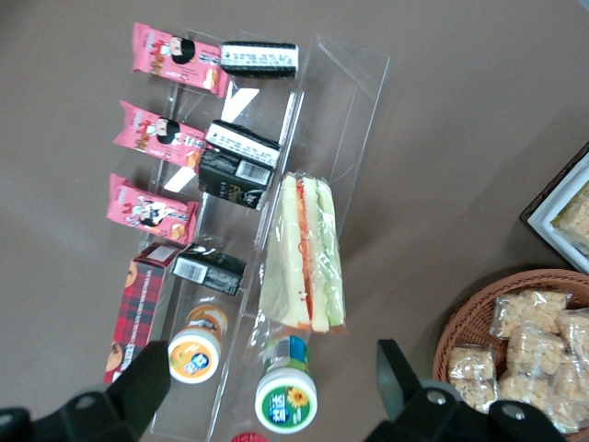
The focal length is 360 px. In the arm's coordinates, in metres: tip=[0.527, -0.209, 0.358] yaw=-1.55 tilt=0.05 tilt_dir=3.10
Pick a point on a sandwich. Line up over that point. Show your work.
Sandwich: pixel (301, 295)
Where the gripper would land: (287, 257)
Offset right in the image ~ 0.011 m
Offset up in the image ~ -0.023 m
Image right, in the arm's axes = (cos(yaw), sin(yaw)) = (cos(-1.55), sin(-1.55)) = (0.021, -1.000)
Image up, in the arm's axes = (-sin(yaw), cos(yaw)) = (1.000, 0.021)
Move = offset right * image right + offset up * image up = 0.011 * (0.021, -1.000) + (-0.023) * (1.000, 0.021) = (-0.023, -0.011) m
Goal = tip + move = (0.527, -0.209) + (-0.023, -0.011) = (0.504, -0.220) m
Distance to move = sqrt((-0.023)**2 + (-0.011)**2) = 0.025 m
Lined up before moving (within 0.02 m)? 0.025 >= 0.02, so no
